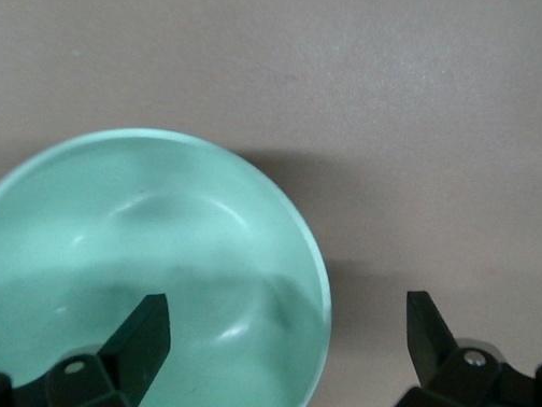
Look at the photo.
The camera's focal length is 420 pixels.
Operator: The bowl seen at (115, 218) is the target. How far do I shift sideways and vertically to align? Report lengths in inches.
Robot: Slide 3.0 in left and 1.1 in up.
Operator: The bowl: still ahead of the fingertips after they advance 2 in in the direction they face? Write 1 for yes and 0 for no.
Robot: 0
